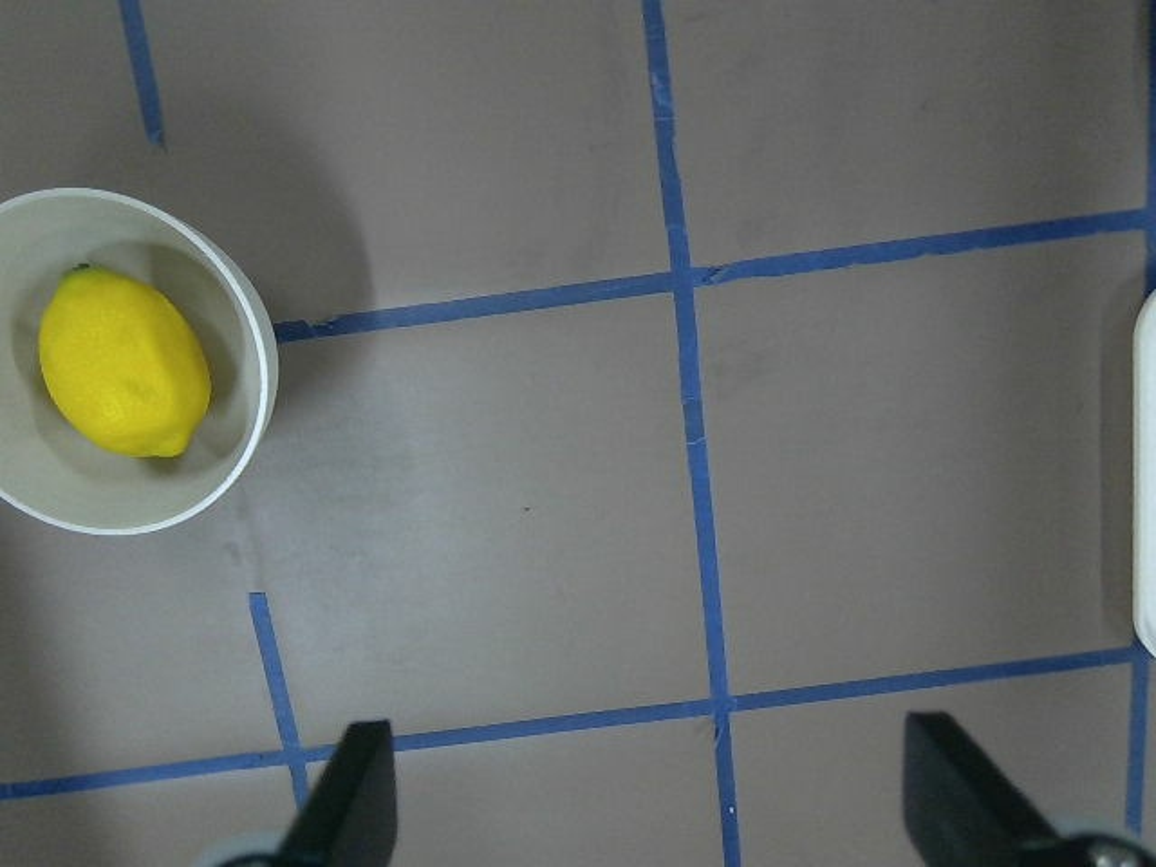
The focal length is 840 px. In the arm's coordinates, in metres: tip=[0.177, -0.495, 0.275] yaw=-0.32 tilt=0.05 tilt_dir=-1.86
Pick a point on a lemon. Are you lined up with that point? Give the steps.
Lemon: pixel (125, 362)
Spot straight below the gripper: (604, 455)
Error right in the image ≈ -0.213 m
Error up in the image ≈ 0.059 m
Image right, in the arm's axes = (cos(yaw), sin(yaw)) = (cos(-0.32), sin(-0.32)) = (0.949, -0.315)
Image up, in the arm's axes = (-sin(yaw), cos(yaw)) = (0.315, 0.949)
Move = error right × image right + error up × image up = -0.213 × (0.949, -0.315) + 0.059 × (0.315, 0.949) = (-0.184, 0.123) m
Goal = tip + move = (0.177, -0.495) + (-0.184, 0.123) = (-0.007, -0.372) m
Distance to move = √((-0.184)² + 0.123²) = 0.221 m
Lined up (within 0.02 m)? 0.221 ≥ 0.02, so no
